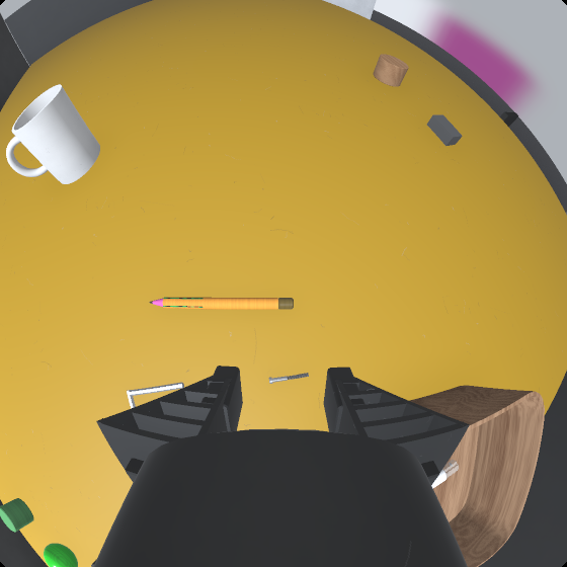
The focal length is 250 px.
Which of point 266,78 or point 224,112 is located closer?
point 224,112

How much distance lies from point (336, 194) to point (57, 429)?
0.334m

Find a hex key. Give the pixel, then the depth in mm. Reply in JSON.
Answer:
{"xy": [152, 390], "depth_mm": 146}

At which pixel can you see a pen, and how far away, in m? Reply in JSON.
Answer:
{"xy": [226, 303], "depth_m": 0.162}

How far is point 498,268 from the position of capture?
0.197 metres

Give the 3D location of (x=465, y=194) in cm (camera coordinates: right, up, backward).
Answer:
(20.8, 10.1, -21.7)

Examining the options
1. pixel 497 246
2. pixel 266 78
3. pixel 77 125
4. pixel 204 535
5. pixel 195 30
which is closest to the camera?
pixel 204 535

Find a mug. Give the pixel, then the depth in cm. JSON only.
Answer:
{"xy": [60, 142], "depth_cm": 13.9}

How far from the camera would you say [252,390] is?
0.513ft

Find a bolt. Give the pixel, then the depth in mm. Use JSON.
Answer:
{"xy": [288, 378], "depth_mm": 157}

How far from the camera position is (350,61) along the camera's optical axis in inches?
10.81

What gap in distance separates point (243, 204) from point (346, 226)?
85 mm

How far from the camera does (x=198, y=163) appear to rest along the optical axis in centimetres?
19.8

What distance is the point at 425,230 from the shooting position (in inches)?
7.80

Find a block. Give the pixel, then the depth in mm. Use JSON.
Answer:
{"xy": [443, 130], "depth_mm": 224}

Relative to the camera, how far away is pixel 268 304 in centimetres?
16.4

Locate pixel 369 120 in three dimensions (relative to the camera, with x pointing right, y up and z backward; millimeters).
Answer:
(99, 187, -231)

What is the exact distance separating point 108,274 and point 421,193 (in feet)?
0.969

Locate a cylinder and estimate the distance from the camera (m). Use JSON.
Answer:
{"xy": [390, 70], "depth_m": 0.236}

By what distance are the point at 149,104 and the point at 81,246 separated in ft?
0.646

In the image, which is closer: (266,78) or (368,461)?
(368,461)

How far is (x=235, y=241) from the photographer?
0.596ft

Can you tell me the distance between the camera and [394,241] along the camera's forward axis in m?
0.192
